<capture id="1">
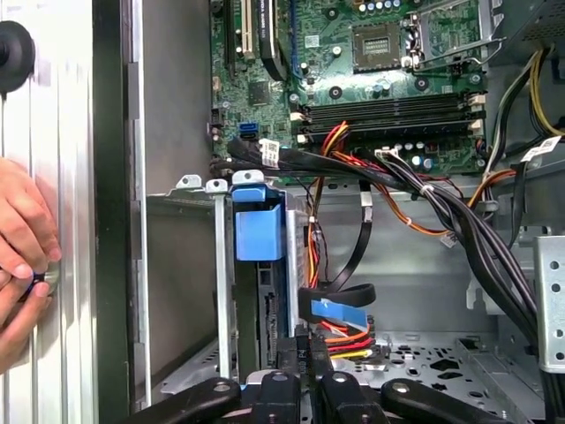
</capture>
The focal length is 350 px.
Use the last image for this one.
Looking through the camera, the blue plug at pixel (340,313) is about 19.3 centimetres away.
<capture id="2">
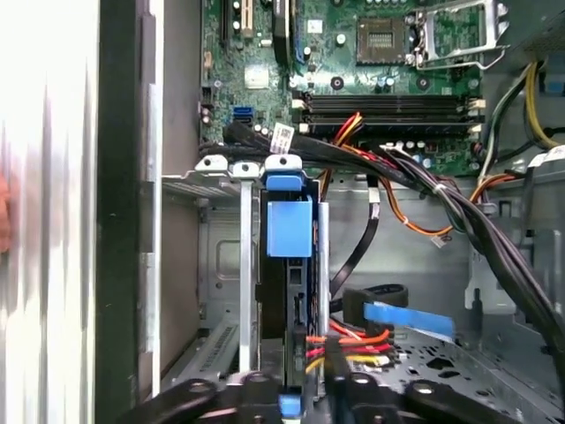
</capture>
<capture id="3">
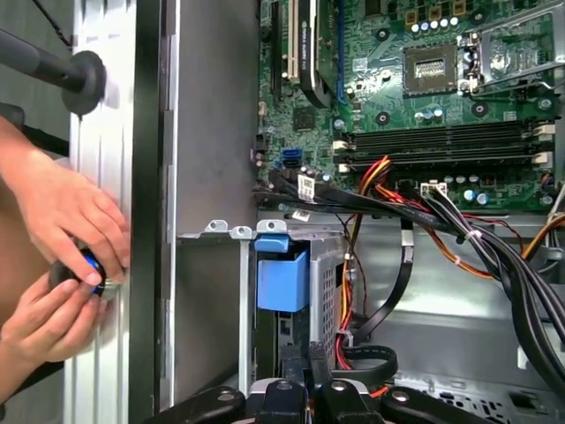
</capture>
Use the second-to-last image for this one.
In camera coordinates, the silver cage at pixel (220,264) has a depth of 31.9 centimetres.
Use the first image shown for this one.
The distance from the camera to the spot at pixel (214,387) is 10.3 centimetres.
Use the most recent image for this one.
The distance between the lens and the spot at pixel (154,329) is 19.4 centimetres.
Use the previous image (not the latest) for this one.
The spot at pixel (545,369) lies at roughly 22.5 centimetres from the camera.
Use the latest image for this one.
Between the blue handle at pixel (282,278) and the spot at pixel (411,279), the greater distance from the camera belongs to the spot at pixel (411,279).
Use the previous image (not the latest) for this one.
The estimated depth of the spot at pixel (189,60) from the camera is 27.5 centimetres.
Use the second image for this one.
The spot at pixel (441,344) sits 31.0 centimetres from the camera.
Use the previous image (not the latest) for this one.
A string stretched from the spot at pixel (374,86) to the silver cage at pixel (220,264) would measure 21.0 centimetres.
